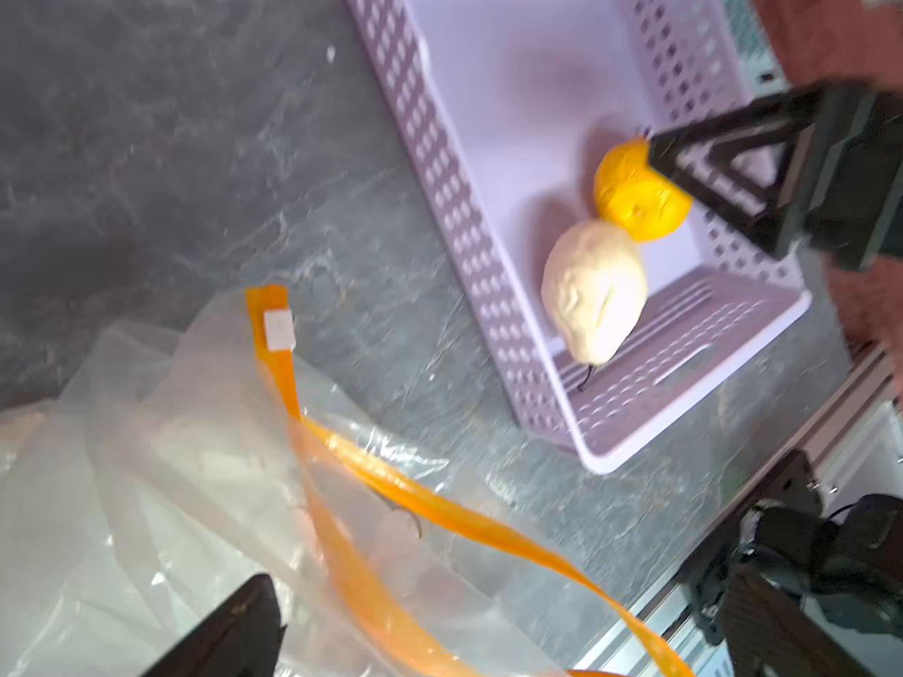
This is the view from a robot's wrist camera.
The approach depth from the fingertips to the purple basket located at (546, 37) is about 14.4 in.
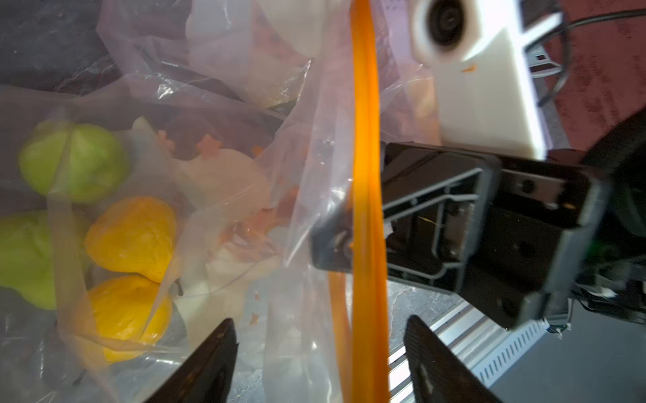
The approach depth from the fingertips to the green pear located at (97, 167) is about 6.1 in.
